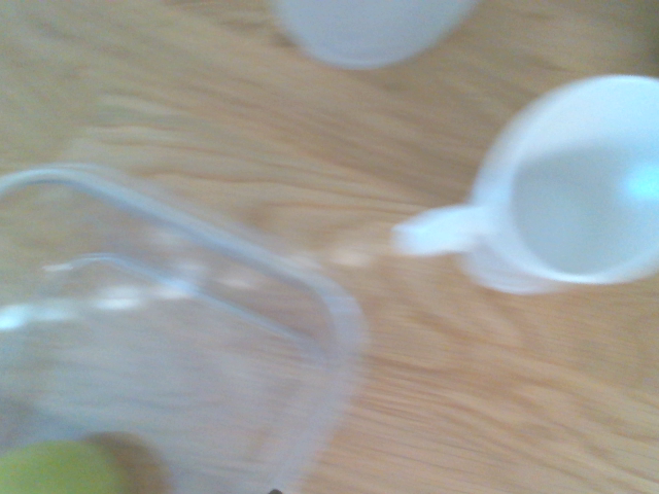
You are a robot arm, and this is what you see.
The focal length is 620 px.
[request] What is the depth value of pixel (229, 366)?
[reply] I'd say 31.7cm.
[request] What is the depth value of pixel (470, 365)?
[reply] I'd say 30.8cm.
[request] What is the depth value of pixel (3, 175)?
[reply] I'd say 32.2cm.
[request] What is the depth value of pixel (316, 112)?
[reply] I'd say 31.7cm.
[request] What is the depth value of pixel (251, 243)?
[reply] I'd say 31.4cm.
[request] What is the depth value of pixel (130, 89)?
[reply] I'd say 32.1cm.
